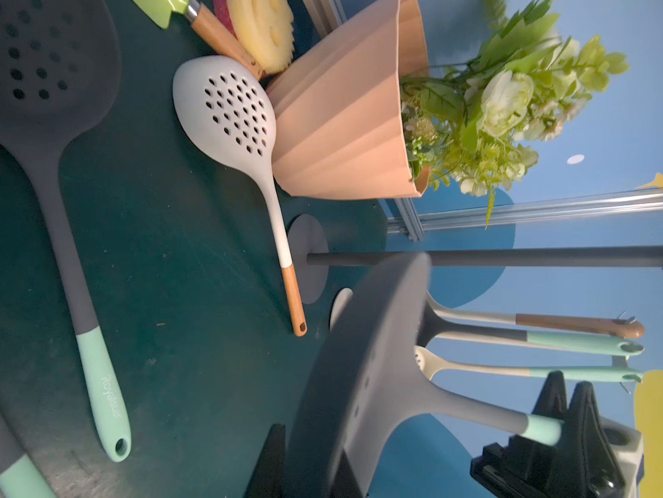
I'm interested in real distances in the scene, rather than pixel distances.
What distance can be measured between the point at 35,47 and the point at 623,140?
2.572 ft

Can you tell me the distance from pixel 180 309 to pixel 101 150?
0.453ft

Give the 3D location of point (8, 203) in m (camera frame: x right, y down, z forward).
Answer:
(-0.195, -0.026, 0.149)

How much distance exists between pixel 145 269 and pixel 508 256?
1.212ft

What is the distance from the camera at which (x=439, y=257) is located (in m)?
0.36

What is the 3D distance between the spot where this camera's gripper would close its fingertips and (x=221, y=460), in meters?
0.28

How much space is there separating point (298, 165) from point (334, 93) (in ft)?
0.28

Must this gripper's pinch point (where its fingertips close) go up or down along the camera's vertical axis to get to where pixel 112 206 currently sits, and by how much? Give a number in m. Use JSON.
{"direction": "up", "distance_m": 0.088}

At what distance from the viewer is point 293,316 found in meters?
0.39

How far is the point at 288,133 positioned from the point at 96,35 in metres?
0.19

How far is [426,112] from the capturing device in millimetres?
341

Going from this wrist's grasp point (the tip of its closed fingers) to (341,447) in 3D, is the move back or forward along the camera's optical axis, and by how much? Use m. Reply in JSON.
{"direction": "back", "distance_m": 0.024}

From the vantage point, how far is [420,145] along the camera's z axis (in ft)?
1.12

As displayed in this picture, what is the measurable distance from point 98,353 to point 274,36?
1.137ft

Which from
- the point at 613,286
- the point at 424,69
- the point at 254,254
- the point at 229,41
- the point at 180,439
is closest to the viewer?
the point at 180,439

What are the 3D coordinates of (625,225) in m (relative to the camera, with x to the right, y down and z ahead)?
(0.620, -0.045, 0.675)

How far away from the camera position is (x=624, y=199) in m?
0.67

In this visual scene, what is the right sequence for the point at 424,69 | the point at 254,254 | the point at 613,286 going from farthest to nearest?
1. the point at 613,286
2. the point at 424,69
3. the point at 254,254

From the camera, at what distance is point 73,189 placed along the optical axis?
0.587 ft

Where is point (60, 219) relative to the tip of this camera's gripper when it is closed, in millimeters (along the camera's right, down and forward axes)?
(-167, -76, 74)

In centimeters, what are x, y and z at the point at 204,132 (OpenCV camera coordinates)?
(-11.7, -9.8, 24.9)

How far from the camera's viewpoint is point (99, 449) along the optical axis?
183 mm

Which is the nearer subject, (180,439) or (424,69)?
(180,439)

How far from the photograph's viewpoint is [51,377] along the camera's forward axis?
6.34 inches

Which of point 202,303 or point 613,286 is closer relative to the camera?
point 202,303

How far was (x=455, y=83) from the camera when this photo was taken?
334 mm

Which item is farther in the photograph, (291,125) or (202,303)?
(291,125)
